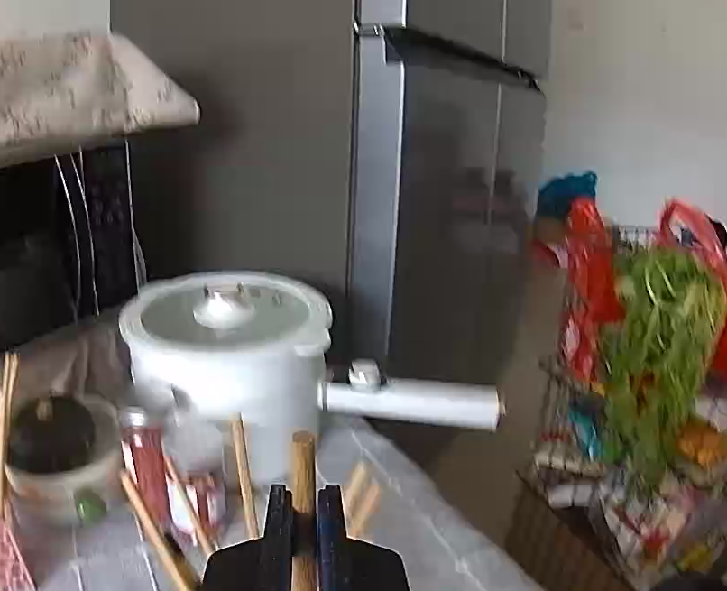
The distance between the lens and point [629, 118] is 96.8 in.
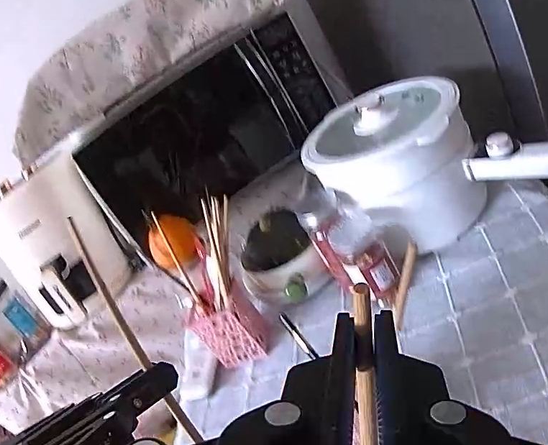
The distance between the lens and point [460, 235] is 22.3 in.
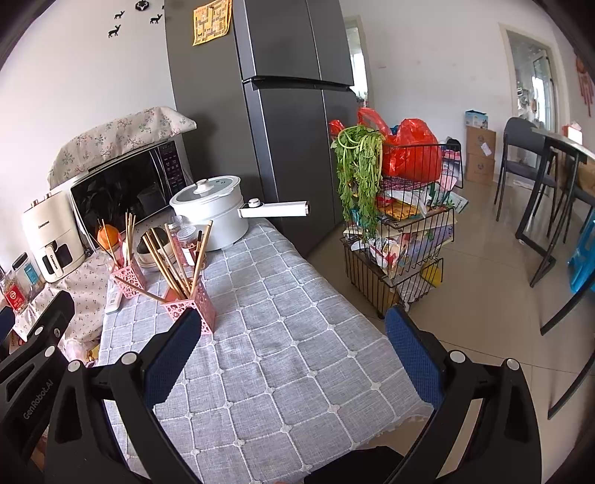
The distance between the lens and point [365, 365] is 12.3 in.
